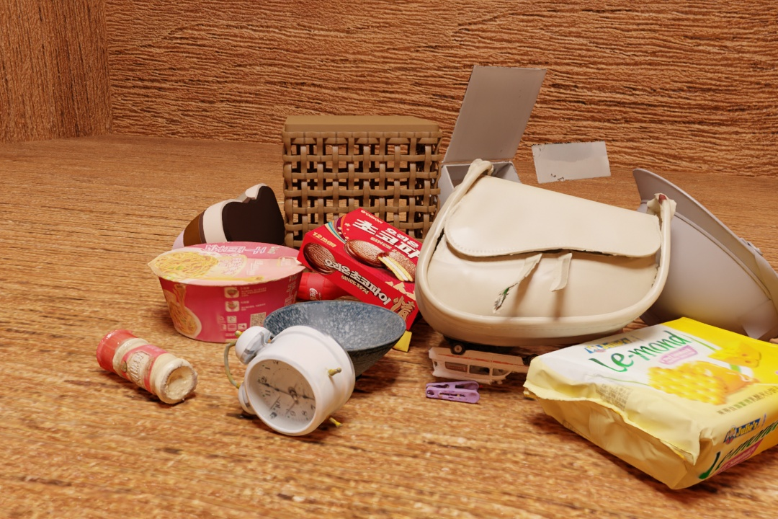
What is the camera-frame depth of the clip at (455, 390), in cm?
61.6
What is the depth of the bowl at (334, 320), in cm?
64.1
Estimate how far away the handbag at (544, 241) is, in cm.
61.2
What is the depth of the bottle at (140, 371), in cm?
60.8
